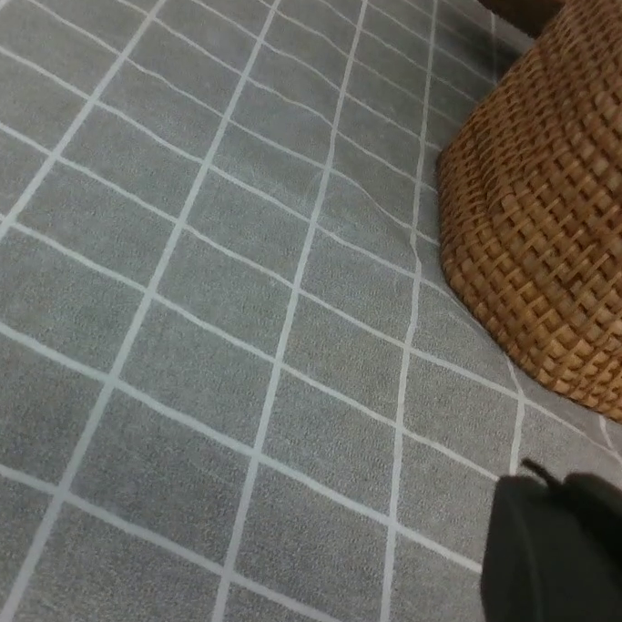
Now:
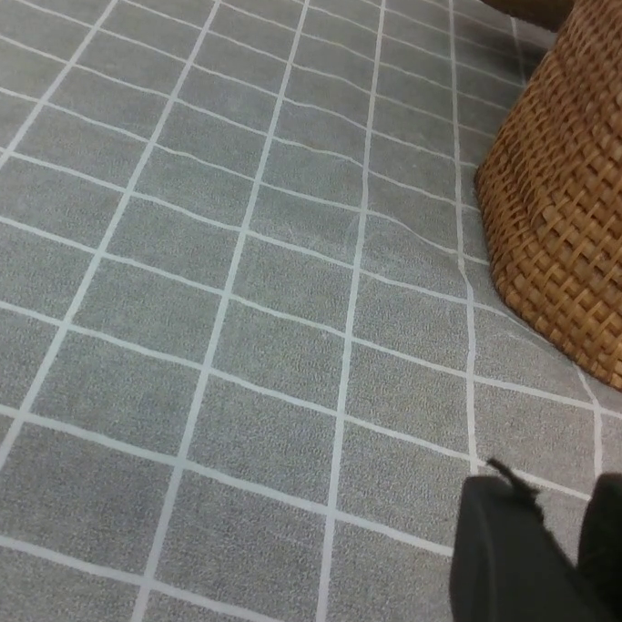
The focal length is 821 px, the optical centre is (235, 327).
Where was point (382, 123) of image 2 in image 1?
[355, 88]
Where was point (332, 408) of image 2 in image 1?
[271, 354]
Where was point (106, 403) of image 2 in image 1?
[41, 308]
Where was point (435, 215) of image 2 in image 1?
[395, 188]
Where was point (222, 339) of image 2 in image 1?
[170, 266]
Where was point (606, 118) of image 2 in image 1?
[581, 116]
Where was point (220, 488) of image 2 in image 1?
[149, 413]
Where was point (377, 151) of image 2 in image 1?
[348, 114]
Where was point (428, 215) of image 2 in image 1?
[388, 186]
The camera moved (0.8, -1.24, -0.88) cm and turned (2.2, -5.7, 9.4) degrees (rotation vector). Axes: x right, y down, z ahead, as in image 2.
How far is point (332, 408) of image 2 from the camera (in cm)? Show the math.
In image 1: (271, 354)
Lens distortion: small
Corrected for the turn = (271, 354) rotated by (-2.2, 5.7, -9.4) degrees = (360, 373)
Shift in y = 373 - 408 = -35 px
Pixels from centre = 373 - 327 = 46 px
Depth = (focal length · move down - pixels from centre · move ahead) / shift = (821 · (-1.24) - 46 · (-0.88)) / (-35) = (-1018.04 - (-40.48)) / (-35) = -977.56 / (-35) = 27.9 cm
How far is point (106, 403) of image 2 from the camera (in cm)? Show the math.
In image 1: (41, 308)
Lens distortion: small
Corrected for the turn = (41, 308) rotated by (-2.2, 5.7, -9.4) degrees = (127, 364)
Shift in y = 364 - 403 = -39 px
Pixels from centre = 364 - 327 = 37 px
Depth = (focal length · move down - pixels from centre · move ahead) / shift = (821 · (-1.24) - 37 · (-0.88)) / (-39) = (-1018.04 - (-32.56)) / (-39) = -985.48 / (-39) = 25.3 cm
